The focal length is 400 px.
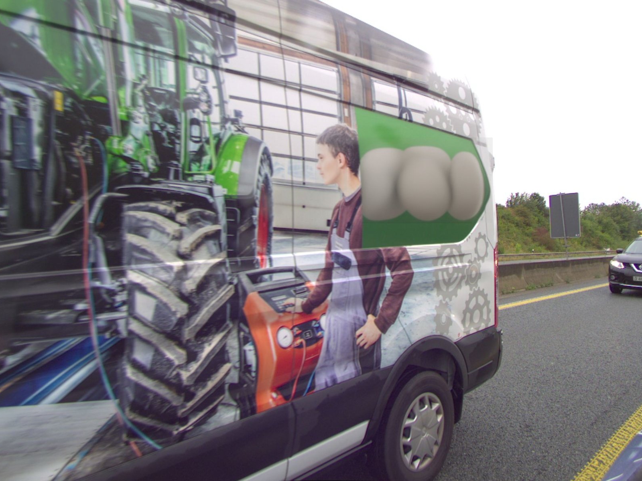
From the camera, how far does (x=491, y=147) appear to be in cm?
297

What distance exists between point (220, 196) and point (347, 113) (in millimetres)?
856

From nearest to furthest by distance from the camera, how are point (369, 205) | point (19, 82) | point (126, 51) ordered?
1. point (19, 82)
2. point (126, 51)
3. point (369, 205)

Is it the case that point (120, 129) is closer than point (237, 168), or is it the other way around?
point (120, 129)

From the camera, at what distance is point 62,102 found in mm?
1172

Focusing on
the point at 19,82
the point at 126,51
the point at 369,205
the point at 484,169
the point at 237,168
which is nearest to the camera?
the point at 19,82

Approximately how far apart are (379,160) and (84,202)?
4.62 feet

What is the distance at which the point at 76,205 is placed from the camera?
1.16 metres

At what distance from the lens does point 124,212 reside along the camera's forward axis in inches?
49.2

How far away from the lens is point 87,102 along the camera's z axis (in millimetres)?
1204

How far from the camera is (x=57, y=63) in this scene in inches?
48.7

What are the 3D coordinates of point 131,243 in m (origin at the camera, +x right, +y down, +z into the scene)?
(-0.59, 0.01, 1.25)

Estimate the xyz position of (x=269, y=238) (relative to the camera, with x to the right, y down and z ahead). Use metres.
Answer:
(-0.19, -0.01, 1.52)

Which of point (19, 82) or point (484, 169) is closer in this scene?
point (19, 82)

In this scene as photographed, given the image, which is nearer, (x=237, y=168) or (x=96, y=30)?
(x=96, y=30)

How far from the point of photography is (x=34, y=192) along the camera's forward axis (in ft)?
3.70

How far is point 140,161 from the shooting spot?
4.34ft

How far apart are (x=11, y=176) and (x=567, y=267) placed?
1658 centimetres

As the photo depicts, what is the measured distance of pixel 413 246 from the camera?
2.27 metres

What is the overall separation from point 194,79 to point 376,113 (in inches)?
32.7

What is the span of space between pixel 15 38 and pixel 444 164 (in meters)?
2.20

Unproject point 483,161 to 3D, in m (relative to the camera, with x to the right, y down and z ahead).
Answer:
(1.20, -0.56, 2.89)

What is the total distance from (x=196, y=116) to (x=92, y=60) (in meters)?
0.34
